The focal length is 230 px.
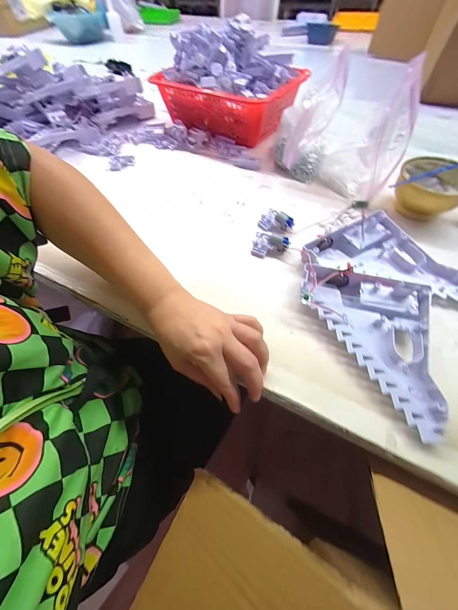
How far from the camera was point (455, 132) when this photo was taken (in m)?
0.564

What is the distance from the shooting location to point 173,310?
0.778 ft

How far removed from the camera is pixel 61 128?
517 mm

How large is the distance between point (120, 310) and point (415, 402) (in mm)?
325

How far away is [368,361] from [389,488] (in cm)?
10.6

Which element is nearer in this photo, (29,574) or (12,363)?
(29,574)

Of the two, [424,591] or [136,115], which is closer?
[424,591]

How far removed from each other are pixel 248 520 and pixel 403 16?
4.685 feet

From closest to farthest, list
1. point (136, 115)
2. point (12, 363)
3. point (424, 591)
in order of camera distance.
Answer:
point (424, 591), point (12, 363), point (136, 115)

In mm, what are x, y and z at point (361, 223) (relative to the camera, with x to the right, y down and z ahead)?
(184, -112, 322)

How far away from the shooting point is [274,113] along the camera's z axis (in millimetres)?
494

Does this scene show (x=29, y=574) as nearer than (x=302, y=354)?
Yes

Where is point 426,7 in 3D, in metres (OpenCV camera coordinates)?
(0.620, -0.936, 0.731)

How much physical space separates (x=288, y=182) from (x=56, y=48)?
4.872 ft

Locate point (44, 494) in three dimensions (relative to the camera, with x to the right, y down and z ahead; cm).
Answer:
(-12.9, 13.3, 16.3)

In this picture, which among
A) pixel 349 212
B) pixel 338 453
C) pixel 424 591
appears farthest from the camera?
pixel 338 453

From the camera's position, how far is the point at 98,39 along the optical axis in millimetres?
1034

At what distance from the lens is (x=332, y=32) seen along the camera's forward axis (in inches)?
37.43

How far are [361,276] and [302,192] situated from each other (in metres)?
0.217

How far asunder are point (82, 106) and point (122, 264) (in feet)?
1.923

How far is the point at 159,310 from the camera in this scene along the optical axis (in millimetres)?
236

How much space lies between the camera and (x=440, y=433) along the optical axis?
0.197 m

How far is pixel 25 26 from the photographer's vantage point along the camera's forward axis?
1.148 metres
